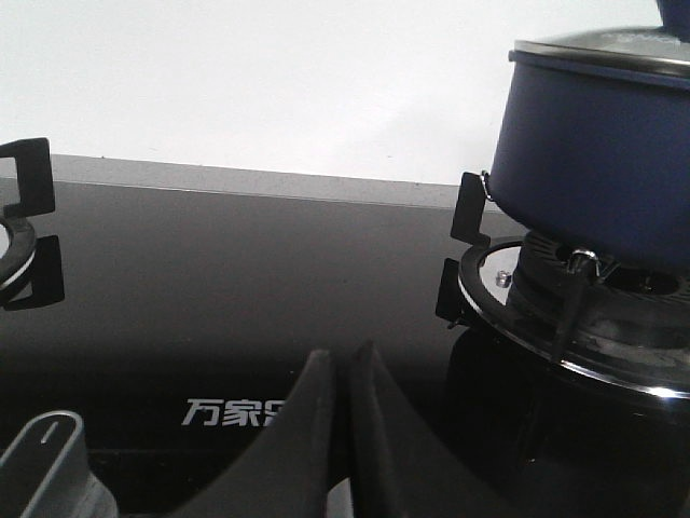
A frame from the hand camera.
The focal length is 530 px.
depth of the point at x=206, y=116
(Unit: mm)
517
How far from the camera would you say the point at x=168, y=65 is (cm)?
49.6
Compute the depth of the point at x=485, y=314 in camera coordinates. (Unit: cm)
29.4
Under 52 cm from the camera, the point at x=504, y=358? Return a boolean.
true
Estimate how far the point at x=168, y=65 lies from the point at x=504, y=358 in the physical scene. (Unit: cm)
39.8
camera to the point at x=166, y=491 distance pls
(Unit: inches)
7.1
